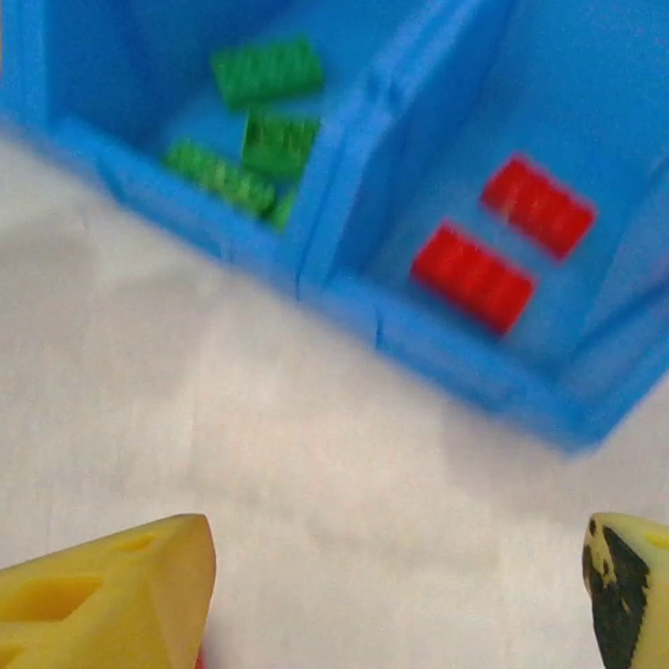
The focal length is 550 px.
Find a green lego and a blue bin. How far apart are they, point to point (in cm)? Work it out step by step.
Green lego: pixel (255, 73), depth ≈ 33.4 cm
Blue bin: pixel (640, 101), depth ≈ 33.7 cm
Gap in the image plane ≈ 23.8 cm
Depth gap = 33.7 - 33.4 = 0.3 cm
Straight-line distance = sqrt(gap in the image plane^2 + depth gap^2) = sqrt(23.8^2 + 0.3^2) = 23.8 cm
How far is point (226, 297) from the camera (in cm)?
29.9
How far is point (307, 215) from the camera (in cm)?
23.1
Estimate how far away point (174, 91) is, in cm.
32.5
